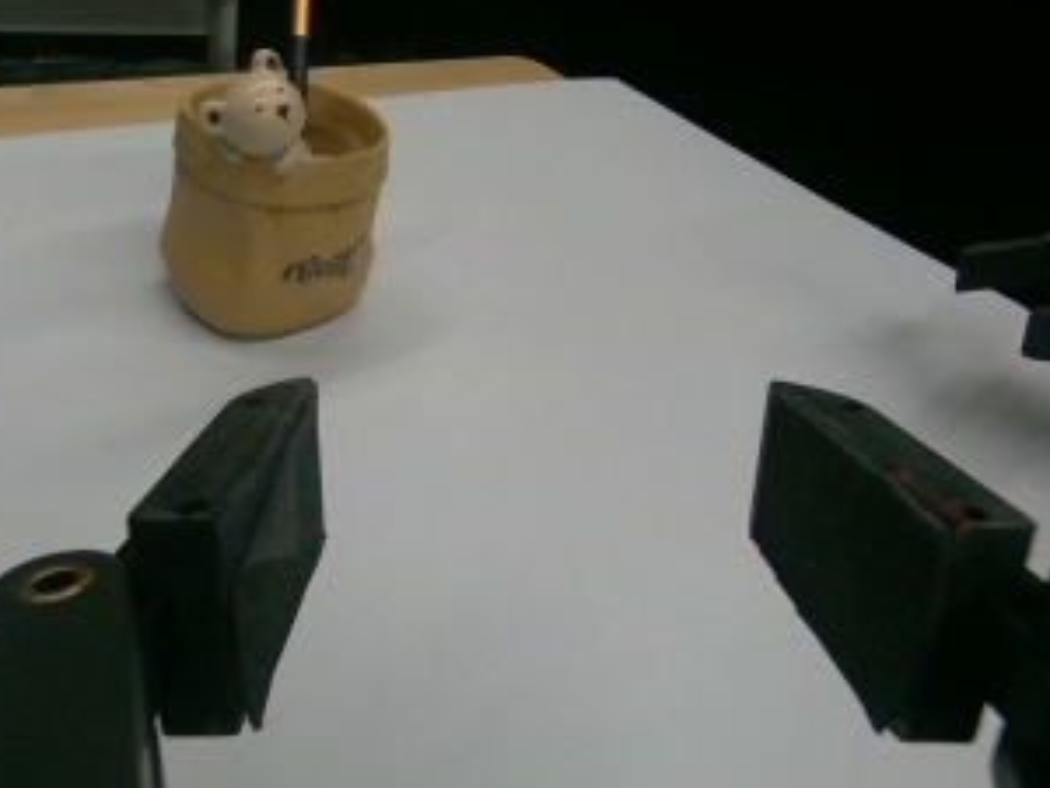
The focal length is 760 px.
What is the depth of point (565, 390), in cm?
32.9
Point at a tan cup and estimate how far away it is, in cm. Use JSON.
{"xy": [267, 232], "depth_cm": 27.3}
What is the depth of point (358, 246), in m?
0.307
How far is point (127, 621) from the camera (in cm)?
6.3
